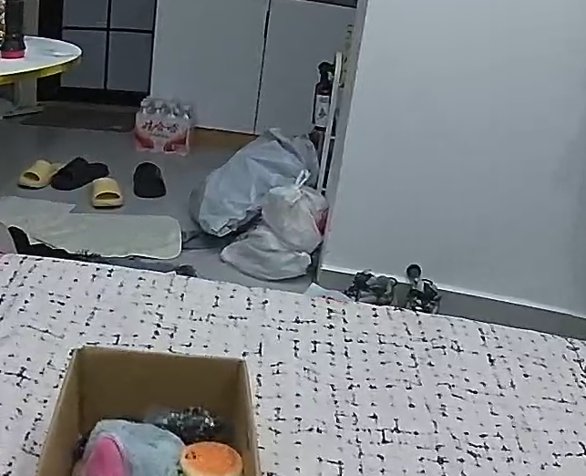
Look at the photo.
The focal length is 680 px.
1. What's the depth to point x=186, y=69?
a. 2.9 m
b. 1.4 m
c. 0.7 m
a
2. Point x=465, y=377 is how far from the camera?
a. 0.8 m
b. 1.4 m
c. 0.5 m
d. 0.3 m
a
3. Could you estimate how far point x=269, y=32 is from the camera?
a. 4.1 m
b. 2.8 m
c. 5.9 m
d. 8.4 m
b
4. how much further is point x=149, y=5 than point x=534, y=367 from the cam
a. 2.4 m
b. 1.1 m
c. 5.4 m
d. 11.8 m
a
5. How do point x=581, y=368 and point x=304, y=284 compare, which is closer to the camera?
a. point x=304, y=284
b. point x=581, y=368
b
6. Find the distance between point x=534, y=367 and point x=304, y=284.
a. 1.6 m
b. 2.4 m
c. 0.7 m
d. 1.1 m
d
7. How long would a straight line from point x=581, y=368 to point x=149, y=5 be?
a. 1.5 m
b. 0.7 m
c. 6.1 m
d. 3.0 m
d
